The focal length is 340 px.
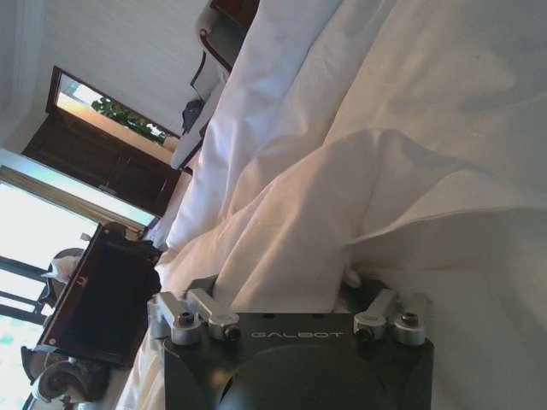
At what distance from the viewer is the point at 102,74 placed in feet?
12.62

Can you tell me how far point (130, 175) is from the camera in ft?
15.38

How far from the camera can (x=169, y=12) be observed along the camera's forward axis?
318.4 cm

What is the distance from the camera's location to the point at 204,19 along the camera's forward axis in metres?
2.63

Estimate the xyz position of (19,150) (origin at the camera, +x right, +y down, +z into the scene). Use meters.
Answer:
(-3.060, -0.698, 4.072)

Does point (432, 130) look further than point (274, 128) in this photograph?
No

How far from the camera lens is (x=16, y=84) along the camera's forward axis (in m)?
4.04

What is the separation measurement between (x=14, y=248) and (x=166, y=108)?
256.0 centimetres

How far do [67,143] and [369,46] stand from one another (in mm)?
4860

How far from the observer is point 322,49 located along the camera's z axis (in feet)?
1.24

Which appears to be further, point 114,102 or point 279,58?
point 114,102

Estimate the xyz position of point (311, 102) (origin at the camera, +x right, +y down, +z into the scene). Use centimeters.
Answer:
(4.8, -11.8, 37.5)

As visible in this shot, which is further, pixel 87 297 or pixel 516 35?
pixel 87 297

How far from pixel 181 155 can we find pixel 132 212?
147.3 centimetres

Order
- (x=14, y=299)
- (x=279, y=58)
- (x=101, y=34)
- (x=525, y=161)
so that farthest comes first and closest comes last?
(x=14, y=299), (x=101, y=34), (x=279, y=58), (x=525, y=161)

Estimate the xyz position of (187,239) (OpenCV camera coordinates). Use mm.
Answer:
(-108, 43, 445)

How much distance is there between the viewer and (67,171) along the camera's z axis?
4228mm

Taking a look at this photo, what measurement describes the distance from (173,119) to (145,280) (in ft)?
6.77

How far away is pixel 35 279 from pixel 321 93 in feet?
15.49

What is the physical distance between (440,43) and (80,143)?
4.95 metres

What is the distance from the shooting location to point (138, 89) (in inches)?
155.10

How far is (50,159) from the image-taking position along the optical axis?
4155 millimetres

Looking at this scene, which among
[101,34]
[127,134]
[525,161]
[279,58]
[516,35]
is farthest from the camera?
[127,134]
